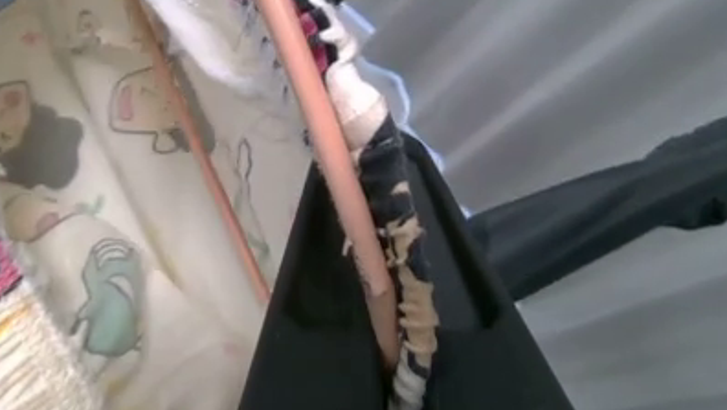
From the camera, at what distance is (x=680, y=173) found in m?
0.48

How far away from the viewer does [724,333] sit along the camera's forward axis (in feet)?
3.55

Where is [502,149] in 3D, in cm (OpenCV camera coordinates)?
(31.1, -12.6, 135.1)

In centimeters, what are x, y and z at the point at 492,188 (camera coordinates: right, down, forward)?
(30.1, -4.1, 140.7)

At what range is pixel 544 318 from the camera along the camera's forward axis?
1.35 m

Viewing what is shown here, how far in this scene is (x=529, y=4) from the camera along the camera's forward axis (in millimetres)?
1236

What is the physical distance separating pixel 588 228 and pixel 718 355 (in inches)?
30.07

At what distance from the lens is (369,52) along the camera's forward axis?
1.57 meters

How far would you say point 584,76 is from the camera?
115.9 centimetres

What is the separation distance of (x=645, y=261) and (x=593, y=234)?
0.71 metres

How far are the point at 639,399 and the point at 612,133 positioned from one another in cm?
54.6

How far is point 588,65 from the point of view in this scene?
3.793 ft

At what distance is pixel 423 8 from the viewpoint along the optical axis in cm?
145.4

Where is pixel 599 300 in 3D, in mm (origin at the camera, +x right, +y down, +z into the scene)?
(470, 189, 1232)

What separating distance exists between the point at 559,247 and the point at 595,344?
2.665 ft

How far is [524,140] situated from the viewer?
130.0 centimetres
